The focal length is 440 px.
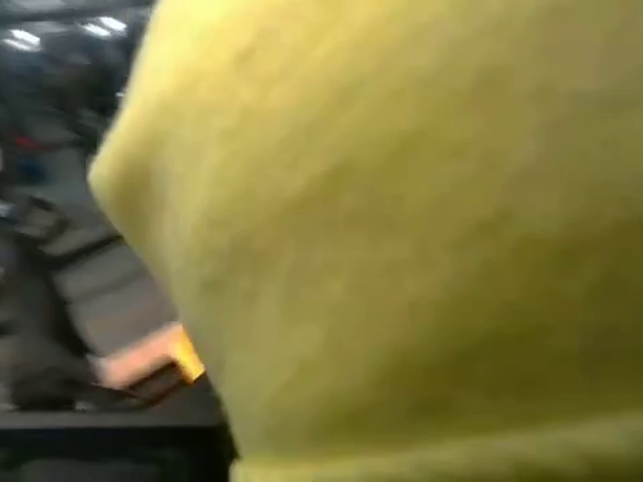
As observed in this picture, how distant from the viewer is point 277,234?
0.198 ft

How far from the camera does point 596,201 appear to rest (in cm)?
5.2

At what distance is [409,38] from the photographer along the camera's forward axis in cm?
5.5

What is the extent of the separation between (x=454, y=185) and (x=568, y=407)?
0.032m

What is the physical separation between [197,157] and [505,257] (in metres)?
0.044

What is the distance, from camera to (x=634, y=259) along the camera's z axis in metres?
0.052

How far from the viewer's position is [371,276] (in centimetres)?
5.8

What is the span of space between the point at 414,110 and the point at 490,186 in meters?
0.013

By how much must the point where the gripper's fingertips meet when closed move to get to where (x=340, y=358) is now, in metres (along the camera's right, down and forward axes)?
(0.001, -0.003, -0.052)

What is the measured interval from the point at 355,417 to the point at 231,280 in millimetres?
25

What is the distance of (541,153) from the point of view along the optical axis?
2.11 inches

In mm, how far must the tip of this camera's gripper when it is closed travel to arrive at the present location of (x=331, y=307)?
52

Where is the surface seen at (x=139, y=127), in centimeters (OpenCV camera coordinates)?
(-2.9, -1.8, 6.7)

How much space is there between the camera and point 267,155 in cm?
6.0

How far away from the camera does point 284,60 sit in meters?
0.059

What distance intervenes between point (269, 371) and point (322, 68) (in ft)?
0.138

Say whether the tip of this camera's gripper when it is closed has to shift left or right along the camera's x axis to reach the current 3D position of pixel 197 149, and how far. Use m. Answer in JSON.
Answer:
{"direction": "left", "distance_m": 0.020}

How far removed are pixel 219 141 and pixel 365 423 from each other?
0.044m

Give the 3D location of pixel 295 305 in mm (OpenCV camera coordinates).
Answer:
(-4, 9, 60)

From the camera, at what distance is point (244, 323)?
2.47 inches

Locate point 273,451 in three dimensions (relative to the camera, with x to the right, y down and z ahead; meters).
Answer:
(-0.007, 0.029, 0.060)
